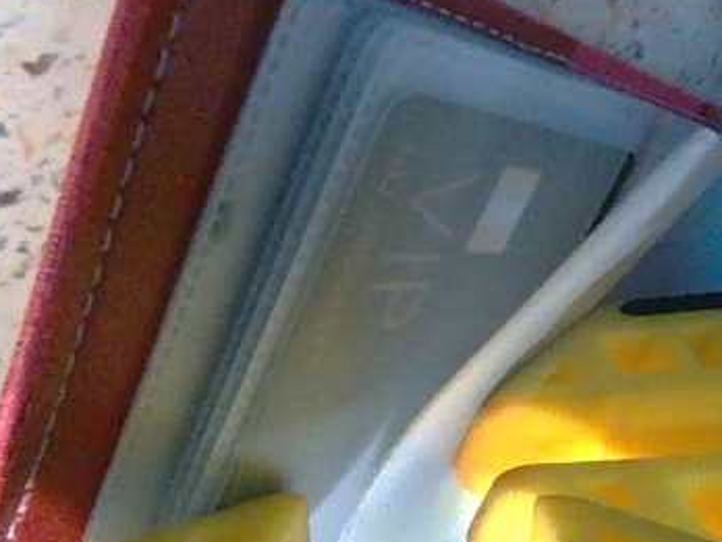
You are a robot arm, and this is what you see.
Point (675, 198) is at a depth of 0.13 m.
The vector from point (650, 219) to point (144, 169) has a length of 0.09 m.
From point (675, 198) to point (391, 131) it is 0.07 m.
